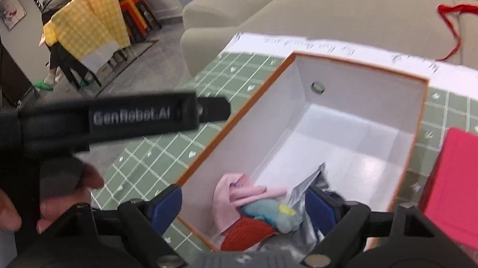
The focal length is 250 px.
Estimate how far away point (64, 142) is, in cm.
8.0
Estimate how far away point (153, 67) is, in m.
1.939
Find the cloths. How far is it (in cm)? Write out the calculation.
Position in the image: (258, 211)
Endpoints: (251, 202), (299, 227)
Size in the image = sqrt((299 - 251)**2 + (227 - 202)**2) = 54 px
Actual size ~ 6.4 cm
Depth = focal length * actual size / size in the image = 250 * 6.4 / 54 = 29.6 cm
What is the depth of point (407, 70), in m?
0.417
